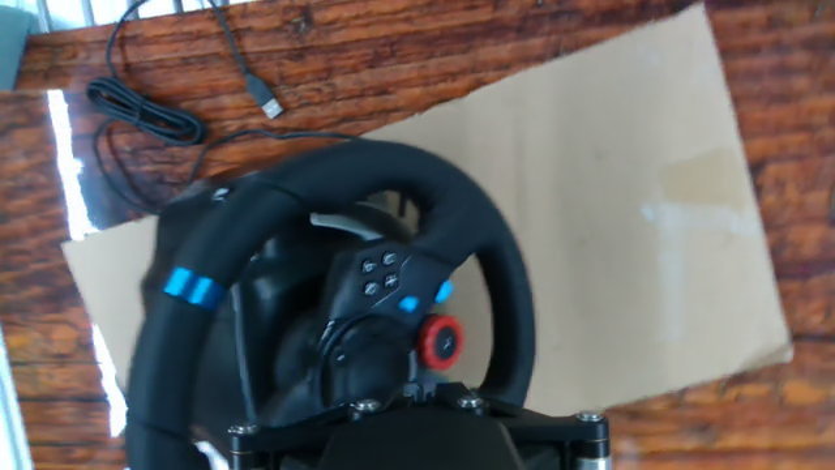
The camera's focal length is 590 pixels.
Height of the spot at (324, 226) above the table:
12.5 cm.
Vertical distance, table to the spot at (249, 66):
0.0 cm.
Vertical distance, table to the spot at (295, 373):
18.3 cm.
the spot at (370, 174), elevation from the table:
17.7 cm.
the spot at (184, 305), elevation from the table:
25.8 cm.
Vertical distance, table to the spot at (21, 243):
0.0 cm.
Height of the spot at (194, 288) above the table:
25.4 cm.
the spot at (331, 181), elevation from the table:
19.6 cm.
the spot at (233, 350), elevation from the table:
15.5 cm.
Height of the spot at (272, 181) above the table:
21.9 cm.
